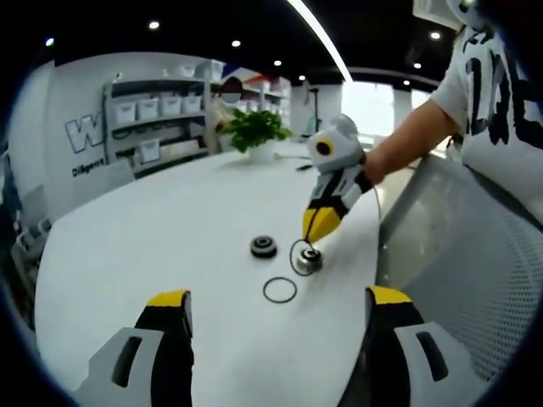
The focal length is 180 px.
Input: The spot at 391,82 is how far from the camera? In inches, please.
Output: Looks like 132in.
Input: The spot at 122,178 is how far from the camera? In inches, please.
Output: Looks like 35in.
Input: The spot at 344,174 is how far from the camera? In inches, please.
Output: Looks like 10in.
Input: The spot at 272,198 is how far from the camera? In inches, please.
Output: Looks like 20in.
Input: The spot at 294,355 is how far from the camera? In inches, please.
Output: Looks like 5in.
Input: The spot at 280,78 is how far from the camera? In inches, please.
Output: Looks like 153in.
